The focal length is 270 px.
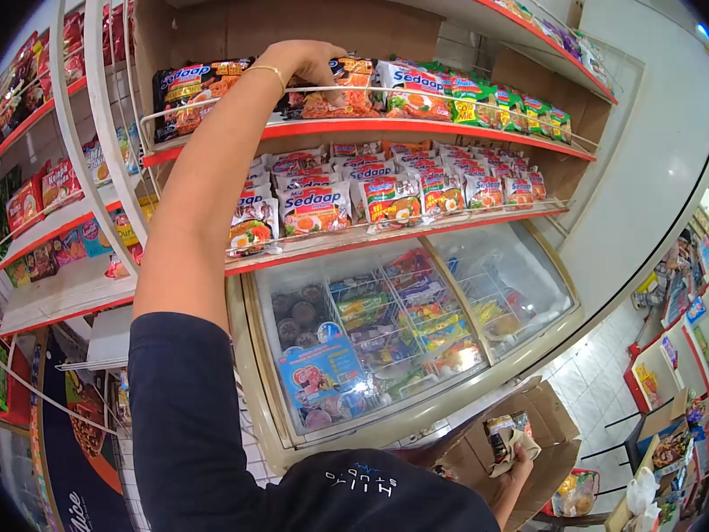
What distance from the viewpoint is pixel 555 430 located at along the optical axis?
527 mm

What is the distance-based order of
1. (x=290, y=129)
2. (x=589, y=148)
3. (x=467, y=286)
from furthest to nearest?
(x=467, y=286) → (x=589, y=148) → (x=290, y=129)

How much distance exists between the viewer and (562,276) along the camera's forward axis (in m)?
0.840

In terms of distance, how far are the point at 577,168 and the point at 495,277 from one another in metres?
0.574

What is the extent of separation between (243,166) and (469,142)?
2.717ft

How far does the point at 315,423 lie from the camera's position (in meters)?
0.673

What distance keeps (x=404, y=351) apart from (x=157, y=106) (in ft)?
2.923

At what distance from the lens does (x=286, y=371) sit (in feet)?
1.808

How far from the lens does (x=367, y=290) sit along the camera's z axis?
99.9 centimetres

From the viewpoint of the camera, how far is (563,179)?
79.6cm

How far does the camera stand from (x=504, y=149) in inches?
33.12

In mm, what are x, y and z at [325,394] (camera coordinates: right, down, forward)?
(-64, 276, 537)

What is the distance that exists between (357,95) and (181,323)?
348mm

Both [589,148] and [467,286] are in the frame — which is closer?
[589,148]

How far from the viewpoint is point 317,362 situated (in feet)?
1.886

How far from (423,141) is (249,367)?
0.753 m

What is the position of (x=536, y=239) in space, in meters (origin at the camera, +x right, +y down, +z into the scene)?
(0.742, -0.114, 0.929)

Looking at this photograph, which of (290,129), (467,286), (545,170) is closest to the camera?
(290,129)

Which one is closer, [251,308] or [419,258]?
[251,308]

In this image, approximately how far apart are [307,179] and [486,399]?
59.82 inches

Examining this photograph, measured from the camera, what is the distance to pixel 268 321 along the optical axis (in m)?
0.690

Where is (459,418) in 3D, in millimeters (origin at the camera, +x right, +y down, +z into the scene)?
(571, 833, 1239)
